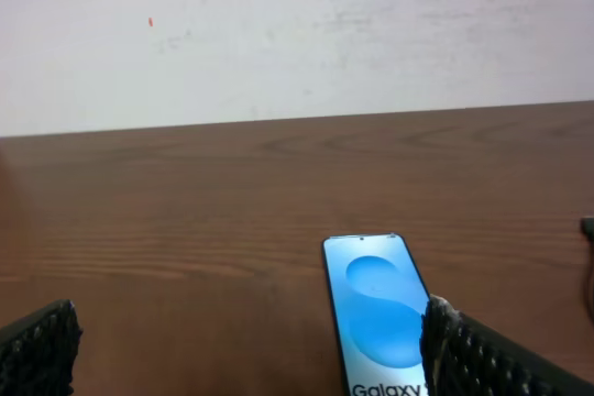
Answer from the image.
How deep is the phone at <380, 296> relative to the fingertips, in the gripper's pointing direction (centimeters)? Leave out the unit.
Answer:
14.2
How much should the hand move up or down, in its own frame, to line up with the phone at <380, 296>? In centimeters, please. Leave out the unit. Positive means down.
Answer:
11.6
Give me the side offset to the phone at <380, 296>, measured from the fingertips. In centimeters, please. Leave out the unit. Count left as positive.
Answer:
-9.5
